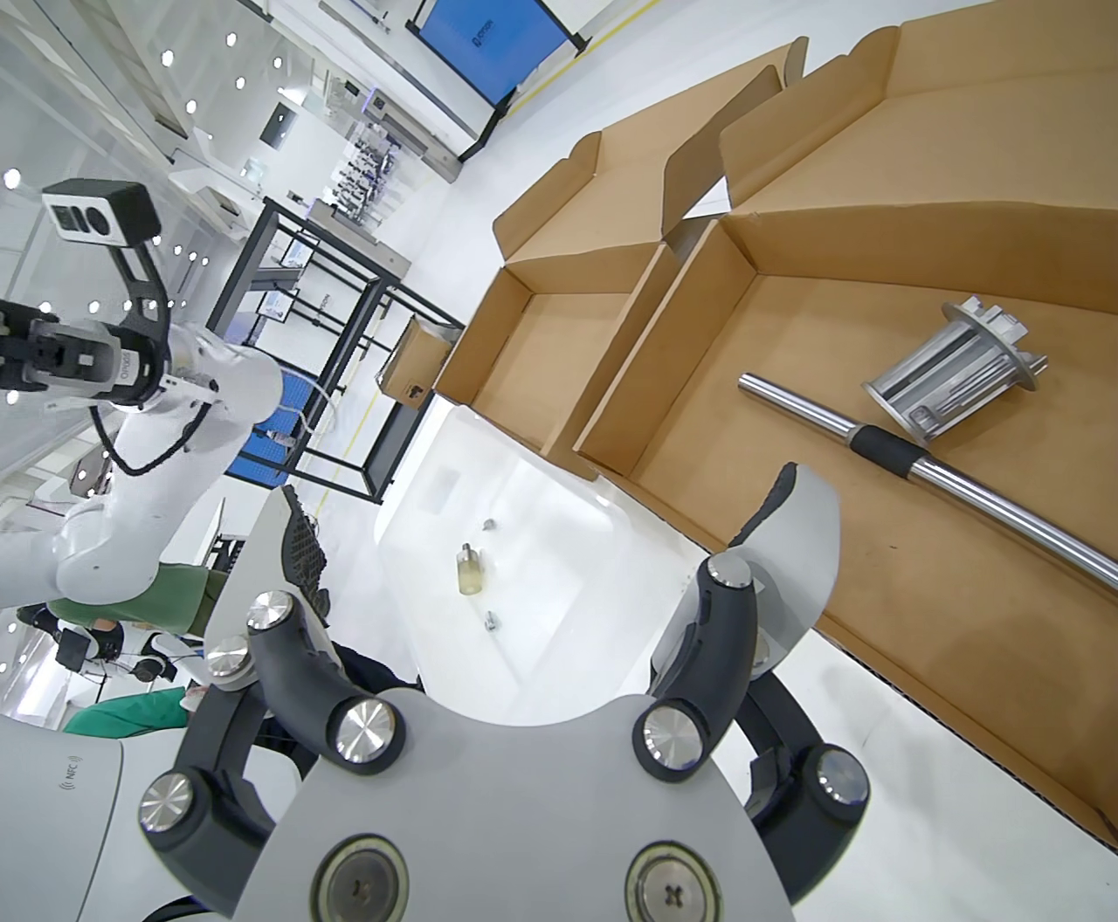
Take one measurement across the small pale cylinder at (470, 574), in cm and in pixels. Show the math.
True size ≈ 5.7 cm
Edges: (469, 543), (472, 594)
Size in pixels = √((472 - 469)² + (594 - 543)²) = 51 px
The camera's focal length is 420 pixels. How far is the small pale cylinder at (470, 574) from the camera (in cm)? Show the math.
Distance = focal length · true size / size in pixels = 420 · 5.7 / 51 = 46.9 cm
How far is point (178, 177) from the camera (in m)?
4.18
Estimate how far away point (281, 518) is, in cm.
10.5
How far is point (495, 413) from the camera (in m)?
0.57
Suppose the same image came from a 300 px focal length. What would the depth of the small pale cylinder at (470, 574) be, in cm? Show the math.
Distance = focal length · true size / size in pixels = 300 · 5.7 / 51 = 33.5 cm
